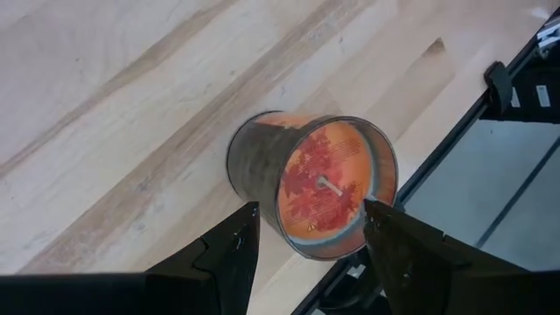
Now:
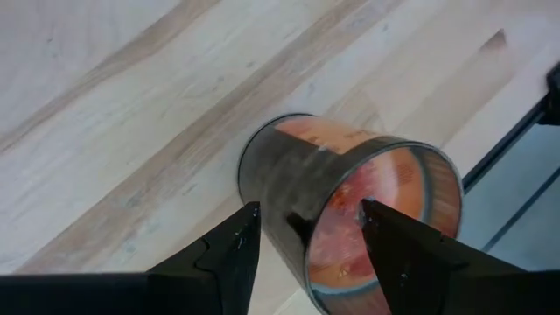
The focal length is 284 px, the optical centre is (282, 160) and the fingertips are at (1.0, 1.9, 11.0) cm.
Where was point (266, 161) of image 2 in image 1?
[247, 145]
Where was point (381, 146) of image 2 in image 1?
[325, 121]
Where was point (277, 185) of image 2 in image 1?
[256, 160]
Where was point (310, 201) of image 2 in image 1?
[278, 165]
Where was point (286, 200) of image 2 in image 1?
[262, 166]
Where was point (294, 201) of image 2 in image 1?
[266, 165]
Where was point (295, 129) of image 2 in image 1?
[269, 119]
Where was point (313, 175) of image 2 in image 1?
[279, 146]
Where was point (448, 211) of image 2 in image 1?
[389, 175]
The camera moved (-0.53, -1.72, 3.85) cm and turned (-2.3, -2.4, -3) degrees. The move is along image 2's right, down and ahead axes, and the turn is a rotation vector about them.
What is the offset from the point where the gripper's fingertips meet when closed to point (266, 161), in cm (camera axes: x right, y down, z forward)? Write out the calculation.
Same point in image 1: (247, 145)
Lens distortion: small
With the camera's turn undone = (247, 145) rotated by (2.3, 2.4, 3) degrees = (260, 132)
Shift in y = 132 - 161 = -29 px
Pixels from centre = 132 - 160 = -28 px
Depth = (focal length · move down - pixels from centre · move ahead) / shift = (284 · (-1.72) - (-28) · 3.85) / (-29) = (-488.48 - (-107.8)) / (-29) = -380.68 / (-29) = 13.1 cm
Right of the camera = (x - centre x) · depth / focal length = (266 - 282) · 13.1 / 284 = -0.7 cm
Down from the camera = (y - centre y) · depth / focal length = (161 - 160) · 13.1 / 284 = 0.0 cm
Offset = (right, down, depth) - fingertips = (-0.7, 0.0, 13.1) - (1.0, 1.9, 11.0) = (-1.7, -1.9, 2.1) cm
Would the fingertips close on that exact spot? no
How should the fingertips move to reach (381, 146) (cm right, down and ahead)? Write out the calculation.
Same point in image 1: (325, 121)
Lens distortion: small
With the camera's turn undone = (325, 121) rotated by (2.3, 2.4, 3) degrees = (340, 112)
Shift in x = 340 - 381 = -41 px
Pixels from centre = 340 - 282 = 58 px
Depth = (focal length · move right - pixels from centre · move ahead) / shift = (284 · (-0.53) - 58 · 3.85) / (-41) = (-150.52 - 223.3) / (-41) = -373.82 / (-41) = 9.1 cm
Right of the camera = (x - centre x) · depth / focal length = (381 - 282) · 9.1 / 284 = 3.2 cm
Down from the camera = (y - centre y) · depth / focal length = (146 - 160) · 9.1 / 284 = -0.4 cm
Offset = (right, down, depth) - fingertips = (3.2, -0.4, 9.1) - (1.0, 1.9, 11.0) = (2.2, -2.3, -1.9) cm
Would the fingertips close on that exact spot? no
